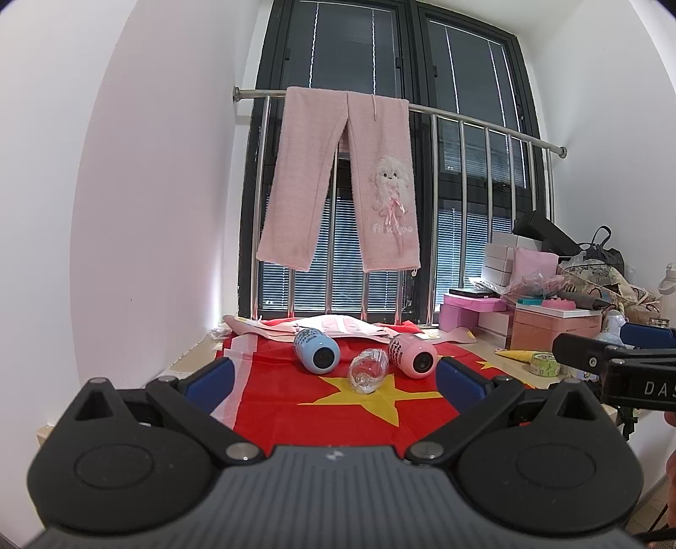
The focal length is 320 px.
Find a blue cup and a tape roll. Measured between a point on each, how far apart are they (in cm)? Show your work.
Blue cup: pixel (316, 350), depth ~ 61.2 cm
Tape roll: pixel (545, 363), depth ~ 57.4 cm
Difference across the image ~ 50.4 cm
Depth difference = 61.2 - 57.4 = 3.8 cm
Total distance = sqrt(difference across the image**2 + depth difference**2) = sqrt(50.4**2 + 3.8**2) = 50.5 cm
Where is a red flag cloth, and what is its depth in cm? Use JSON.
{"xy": [296, 393], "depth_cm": 51.5}
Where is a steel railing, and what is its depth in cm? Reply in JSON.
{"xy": [465, 118], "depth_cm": 111.0}
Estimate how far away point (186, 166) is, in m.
0.642
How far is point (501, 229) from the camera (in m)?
1.214
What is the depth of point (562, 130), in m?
1.178
